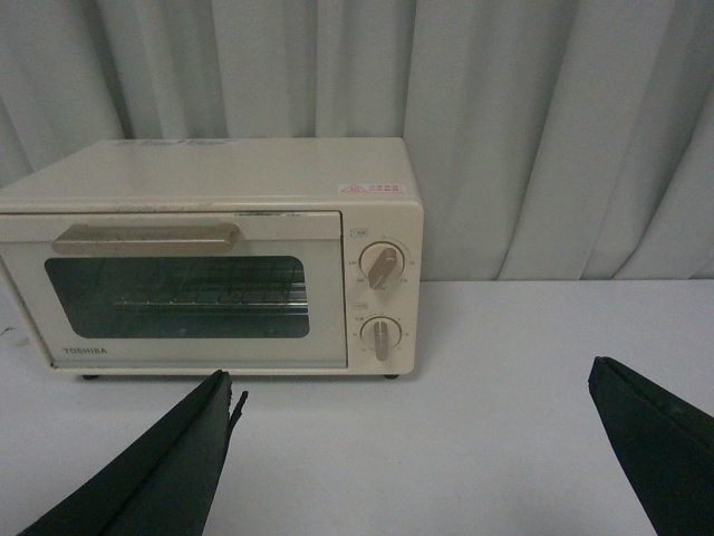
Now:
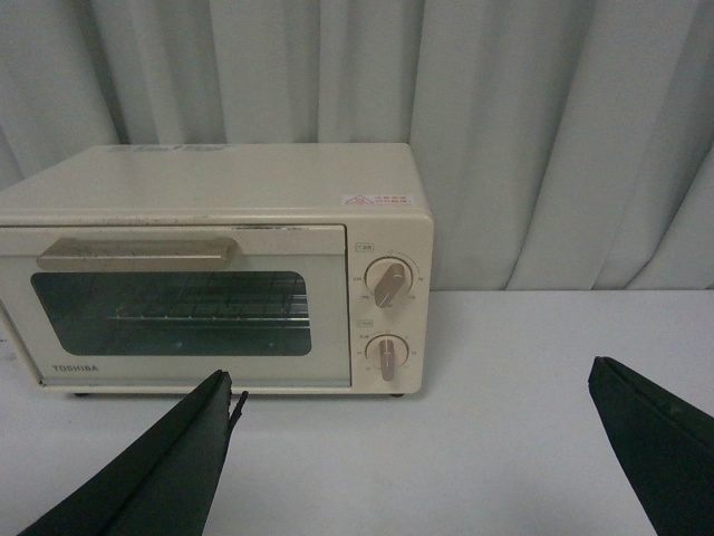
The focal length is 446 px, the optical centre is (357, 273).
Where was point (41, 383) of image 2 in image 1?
[53, 365]
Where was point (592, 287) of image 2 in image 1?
[581, 277]
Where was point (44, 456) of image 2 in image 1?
[56, 432]
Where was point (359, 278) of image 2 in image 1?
[354, 262]
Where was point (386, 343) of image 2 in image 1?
[380, 325]
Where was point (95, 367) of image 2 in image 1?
[104, 350]
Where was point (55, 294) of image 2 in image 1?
[66, 279]
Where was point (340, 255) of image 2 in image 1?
[336, 240]
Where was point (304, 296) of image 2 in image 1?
[302, 283]
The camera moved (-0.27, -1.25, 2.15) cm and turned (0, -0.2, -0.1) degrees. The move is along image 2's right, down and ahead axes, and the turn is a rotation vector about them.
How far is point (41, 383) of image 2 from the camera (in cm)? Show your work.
Match in image 1: (53, 365)
Lens distortion: small
With the camera's turn undone = (53, 365) rotated by (0, 0.2, 0.1) degrees = (55, 364)
Parallax in y = 364 - 383 = -19 px
Pixels from centre = 364 - 273 = 91 px
Depth = (focal length × move down - pixels from centre × move ahead) / parallax = (446 × (-1.25) - 91 × 2.15) / (-19) = (-557.5 - 195.65) / (-19) = -753.15 / (-19) = 39.6 cm
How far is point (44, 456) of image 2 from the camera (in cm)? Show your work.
Match in image 1: (56, 432)
Lens distortion: small
With the camera's turn undone = (56, 432) rotated by (0, 0.2, 0.1) degrees = (58, 431)
Parallax in y = 431 - 456 = -25 px
Pixels from centre = 431 - 273 = 158 px
Depth = (focal length × move down - pixels from centre × move ahead) / parallax = (446 × (-1.25) - 158 × 2.15) / (-25) = (-557.5 - 339.7) / (-25) = -897.2 / (-25) = 35.9 cm
